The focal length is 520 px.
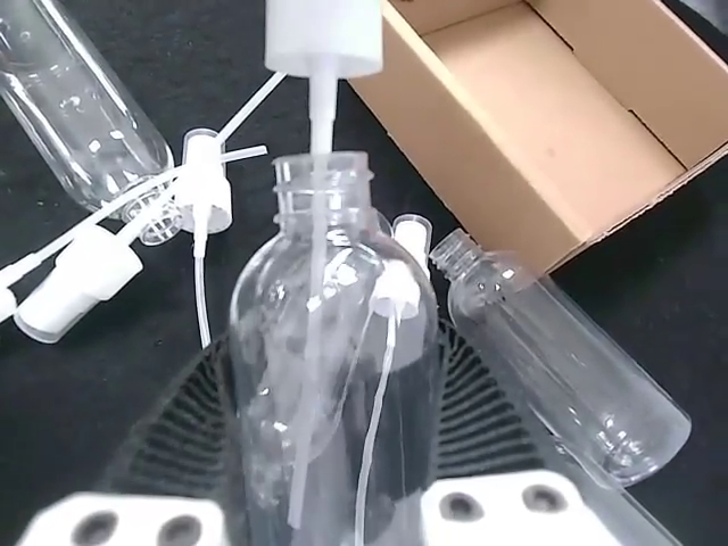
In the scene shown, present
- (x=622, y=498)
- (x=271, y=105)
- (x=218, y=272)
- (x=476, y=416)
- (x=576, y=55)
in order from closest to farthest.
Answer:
(x=476, y=416) < (x=622, y=498) < (x=218, y=272) < (x=271, y=105) < (x=576, y=55)

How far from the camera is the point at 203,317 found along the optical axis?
197 mm

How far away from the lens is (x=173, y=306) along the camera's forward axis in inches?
7.80

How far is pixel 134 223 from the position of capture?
0.634 feet

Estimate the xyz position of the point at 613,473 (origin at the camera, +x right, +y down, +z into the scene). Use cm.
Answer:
(8.6, 7.0, 17.6)

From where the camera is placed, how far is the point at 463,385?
0.106 m

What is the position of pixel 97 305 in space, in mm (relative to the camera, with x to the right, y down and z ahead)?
(-98, 14, 194)

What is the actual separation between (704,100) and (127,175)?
28.6 centimetres

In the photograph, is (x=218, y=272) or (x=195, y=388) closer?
(x=195, y=388)

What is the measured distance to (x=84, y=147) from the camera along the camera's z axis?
0.199 m

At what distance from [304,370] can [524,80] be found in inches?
9.95

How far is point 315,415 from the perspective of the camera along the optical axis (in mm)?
103

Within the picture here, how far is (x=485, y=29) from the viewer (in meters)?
0.309

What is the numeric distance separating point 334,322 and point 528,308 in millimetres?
117

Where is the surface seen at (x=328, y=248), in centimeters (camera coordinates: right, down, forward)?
(-0.6, -0.4, 10.0)

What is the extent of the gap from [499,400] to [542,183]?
4.71 inches

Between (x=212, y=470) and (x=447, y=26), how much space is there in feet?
0.938

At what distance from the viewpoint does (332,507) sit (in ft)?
0.348

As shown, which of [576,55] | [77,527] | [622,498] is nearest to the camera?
[77,527]

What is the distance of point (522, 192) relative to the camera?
20.1 cm

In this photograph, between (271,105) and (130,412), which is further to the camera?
(271,105)

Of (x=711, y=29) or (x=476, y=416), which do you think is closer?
(x=476, y=416)

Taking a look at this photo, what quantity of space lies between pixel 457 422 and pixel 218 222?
0.145 metres
